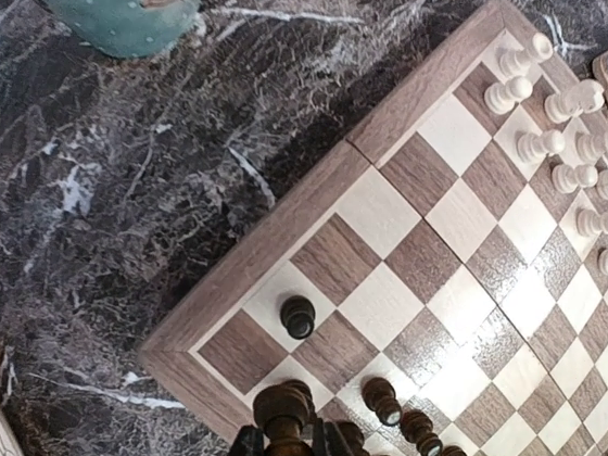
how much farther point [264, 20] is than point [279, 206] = 1.1 inches
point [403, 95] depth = 6.6 inches
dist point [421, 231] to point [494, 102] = 3.0 inches
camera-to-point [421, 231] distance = 6.6 inches
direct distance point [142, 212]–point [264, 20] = 5.0 inches
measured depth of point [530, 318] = 6.7 inches
